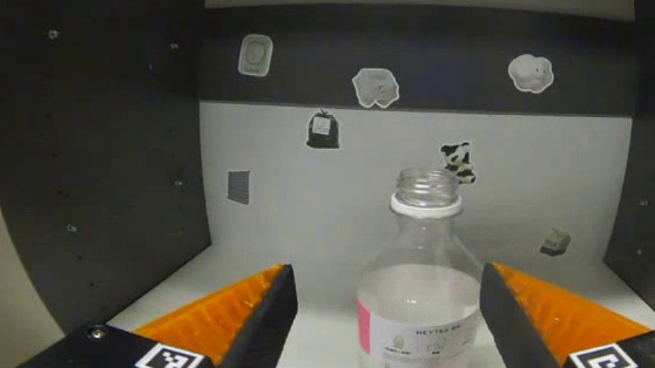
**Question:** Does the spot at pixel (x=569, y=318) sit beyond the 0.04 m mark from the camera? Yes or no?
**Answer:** yes

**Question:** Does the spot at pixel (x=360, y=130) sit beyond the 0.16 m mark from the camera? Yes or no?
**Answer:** yes

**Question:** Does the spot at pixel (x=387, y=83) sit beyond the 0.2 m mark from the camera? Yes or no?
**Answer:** yes

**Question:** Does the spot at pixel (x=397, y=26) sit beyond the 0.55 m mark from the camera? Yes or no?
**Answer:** no

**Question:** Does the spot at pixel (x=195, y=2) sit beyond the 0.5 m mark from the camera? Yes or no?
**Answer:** no

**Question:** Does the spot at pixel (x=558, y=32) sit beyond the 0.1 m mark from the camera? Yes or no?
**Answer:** yes

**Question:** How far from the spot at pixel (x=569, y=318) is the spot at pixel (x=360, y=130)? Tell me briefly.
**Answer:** 0.302 m

